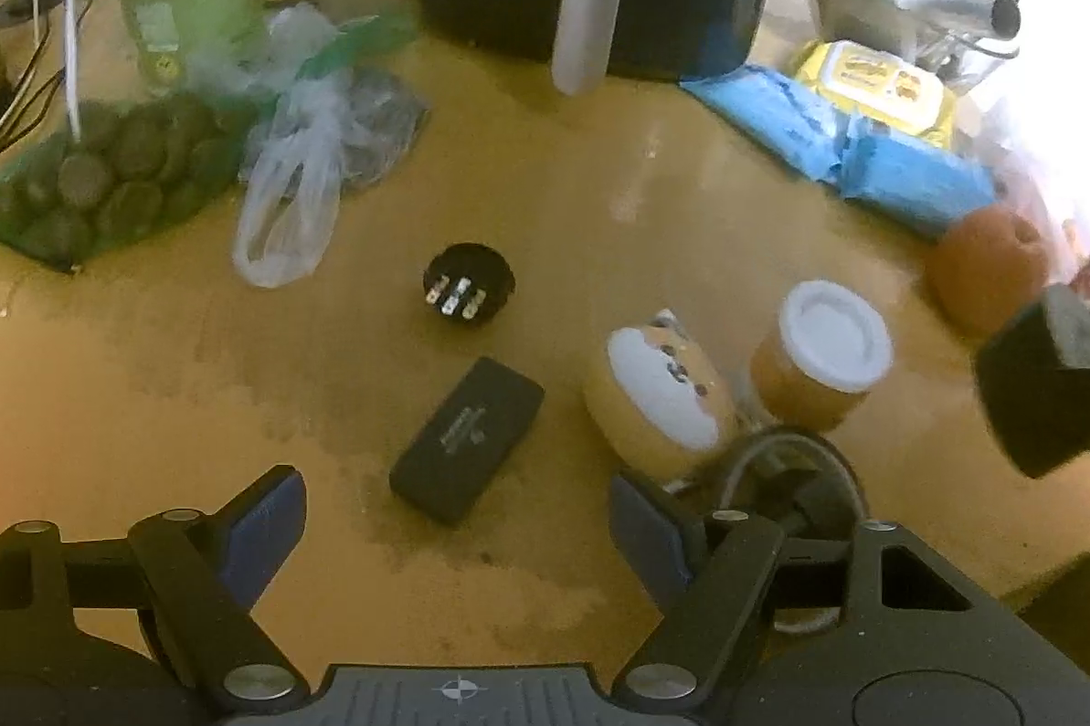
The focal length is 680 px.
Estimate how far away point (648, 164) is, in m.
0.392
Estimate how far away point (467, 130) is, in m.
0.402
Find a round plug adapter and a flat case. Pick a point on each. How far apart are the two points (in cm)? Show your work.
Round plug adapter: pixel (467, 285), depth ≈ 29.9 cm
Flat case: pixel (467, 440), depth ≈ 25.9 cm
Difference across the image ≈ 6.2 cm
Depth difference = 29.9 − 25.9 = 4.0 cm
Straight-line distance = √(difference across the image² + depth difference²) = √(6.2² + 4.0²) = 7.4 cm
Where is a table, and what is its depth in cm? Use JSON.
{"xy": [8, 411], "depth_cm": 27.0}
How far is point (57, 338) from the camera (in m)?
0.296
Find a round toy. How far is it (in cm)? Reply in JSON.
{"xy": [659, 394], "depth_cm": 24.4}
